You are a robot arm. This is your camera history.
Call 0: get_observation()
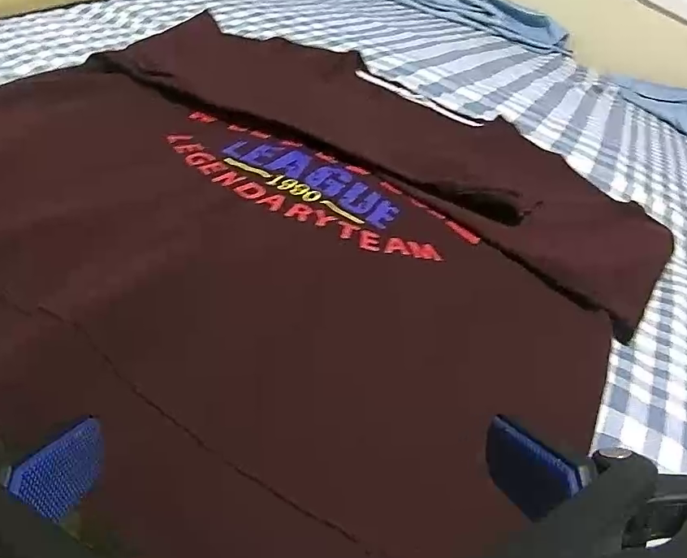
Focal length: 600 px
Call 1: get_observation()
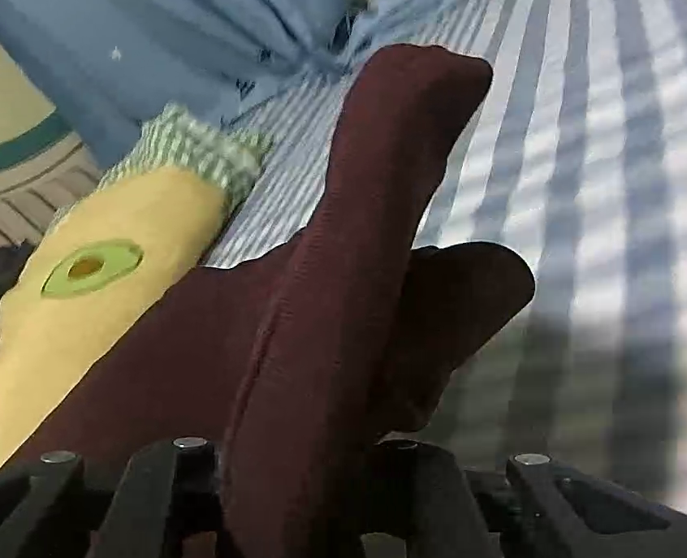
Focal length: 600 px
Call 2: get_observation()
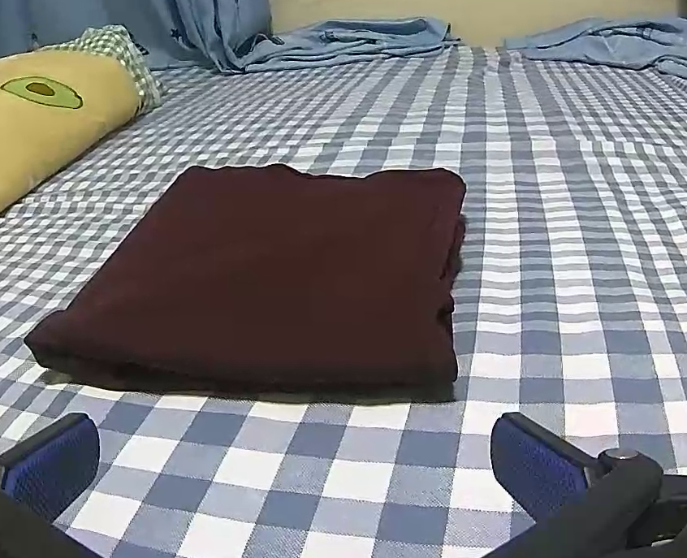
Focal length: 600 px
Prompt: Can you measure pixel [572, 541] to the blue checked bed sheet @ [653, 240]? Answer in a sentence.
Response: The actual distance between pixel [572, 541] and the blue checked bed sheet @ [653, 240] is close to 0.53 m.

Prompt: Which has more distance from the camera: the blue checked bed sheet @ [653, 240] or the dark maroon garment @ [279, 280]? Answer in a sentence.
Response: From the camera's viewpoint, the farther of the dark maroon garment @ [279, 280] and the blue checked bed sheet @ [653, 240] is the blue checked bed sheet.

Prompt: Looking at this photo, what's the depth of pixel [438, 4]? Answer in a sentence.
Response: Seen from the camera, pixel [438, 4] lies at a depth of 1.51 m.

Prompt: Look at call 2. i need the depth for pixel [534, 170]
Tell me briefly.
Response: Pixel [534, 170] has a depth from the camera of 0.69 m.

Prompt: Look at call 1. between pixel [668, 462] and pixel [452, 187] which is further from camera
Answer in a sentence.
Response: Of pixel [668, 462] and pixel [452, 187], the more distant from the viewpoint is pixel [452, 187].

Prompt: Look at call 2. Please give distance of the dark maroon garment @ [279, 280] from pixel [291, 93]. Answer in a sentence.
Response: The distance separating the dark maroon garment @ [279, 280] and pixel [291, 93] is roughly 0.85 m.

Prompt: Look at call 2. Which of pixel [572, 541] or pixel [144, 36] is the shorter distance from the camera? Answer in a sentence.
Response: Of pixel [572, 541] and pixel [144, 36], the one in front from the camera's view is pixel [572, 541].

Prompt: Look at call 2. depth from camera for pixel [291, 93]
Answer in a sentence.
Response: As far as I can tell, pixel [291, 93] is 1.19 m from the camera.

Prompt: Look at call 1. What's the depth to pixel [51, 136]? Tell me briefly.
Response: The scene depth at pixel [51, 136] is 1.58 m.

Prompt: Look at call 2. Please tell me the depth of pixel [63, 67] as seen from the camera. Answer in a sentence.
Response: Relative to the camera, pixel [63, 67] sits at a depth of 0.97 m.

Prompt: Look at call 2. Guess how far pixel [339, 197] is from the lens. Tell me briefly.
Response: The distance from the camera to pixel [339, 197] is 0.56 m.

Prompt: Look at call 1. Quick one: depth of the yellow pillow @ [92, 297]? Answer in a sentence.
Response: The picture puts the yellow pillow @ [92, 297] at a depth of 0.76 m.

